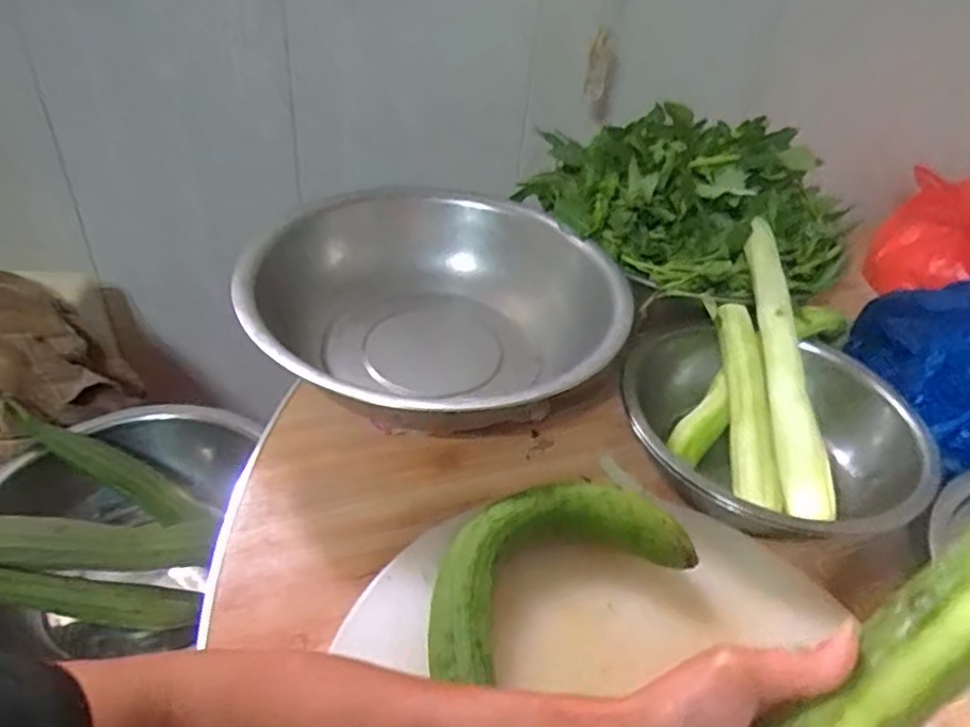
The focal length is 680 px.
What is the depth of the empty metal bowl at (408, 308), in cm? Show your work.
Edge pixels: (233, 270), (622, 349)
True size ~ 40.5 cm
Size in the image = sqrt((622 - 233)**2 + (349 - 270)**2) = 397 px
Depth = focal length * true size / size in the image = 680 * 40.5 / 397 = 69.4 cm
